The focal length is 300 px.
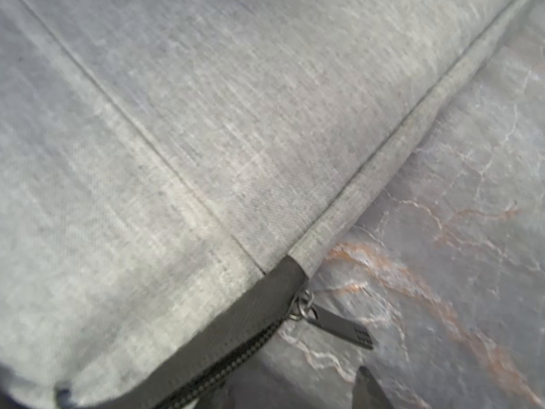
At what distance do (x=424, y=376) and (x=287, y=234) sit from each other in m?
0.069

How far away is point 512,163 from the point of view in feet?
0.438

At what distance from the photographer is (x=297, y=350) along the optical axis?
0.100m

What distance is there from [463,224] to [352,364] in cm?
7.2

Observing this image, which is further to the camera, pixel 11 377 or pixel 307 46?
pixel 307 46

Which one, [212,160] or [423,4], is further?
[423,4]

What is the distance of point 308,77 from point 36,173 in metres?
0.079

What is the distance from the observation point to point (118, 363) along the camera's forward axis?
0.252 ft

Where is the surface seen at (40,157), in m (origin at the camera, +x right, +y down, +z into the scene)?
(-0.059, -0.011, 0.079)

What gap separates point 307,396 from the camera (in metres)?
0.095

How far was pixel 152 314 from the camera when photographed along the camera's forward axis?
78mm

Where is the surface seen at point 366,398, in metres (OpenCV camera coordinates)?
(0.026, 0.049, 0.077)

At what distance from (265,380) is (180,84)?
3.55 inches

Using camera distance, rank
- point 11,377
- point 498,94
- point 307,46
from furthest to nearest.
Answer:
point 498,94 → point 307,46 → point 11,377

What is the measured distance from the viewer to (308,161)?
9.1cm

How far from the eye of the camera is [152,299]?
0.254ft

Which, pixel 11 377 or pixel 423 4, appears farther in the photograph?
pixel 423 4

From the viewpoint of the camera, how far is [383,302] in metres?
0.108

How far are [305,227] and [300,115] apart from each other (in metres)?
0.032

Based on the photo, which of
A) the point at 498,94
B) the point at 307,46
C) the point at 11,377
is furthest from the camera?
the point at 498,94

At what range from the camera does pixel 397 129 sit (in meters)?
0.109

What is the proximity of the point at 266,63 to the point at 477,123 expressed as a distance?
0.362 ft

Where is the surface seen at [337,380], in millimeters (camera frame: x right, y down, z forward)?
(22, 56, 97)
